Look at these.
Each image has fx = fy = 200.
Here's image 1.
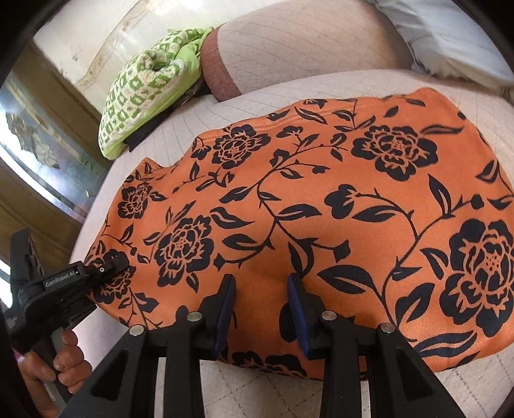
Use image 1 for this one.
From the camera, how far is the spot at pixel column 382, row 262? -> Approximately 9.5 cm
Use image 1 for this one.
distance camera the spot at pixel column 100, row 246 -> Approximately 19.7 cm
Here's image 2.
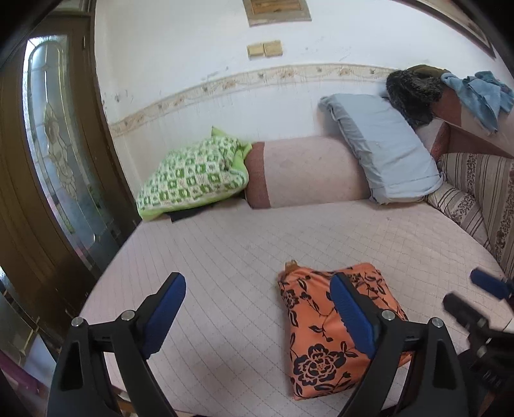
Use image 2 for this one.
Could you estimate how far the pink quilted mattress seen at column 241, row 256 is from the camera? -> Approximately 57.3 cm
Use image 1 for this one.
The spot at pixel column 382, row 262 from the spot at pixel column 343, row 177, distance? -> Approximately 7.0 cm
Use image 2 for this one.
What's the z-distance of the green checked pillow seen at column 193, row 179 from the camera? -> Approximately 68.4 cm
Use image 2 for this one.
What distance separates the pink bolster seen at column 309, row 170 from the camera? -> Approximately 74.7 cm
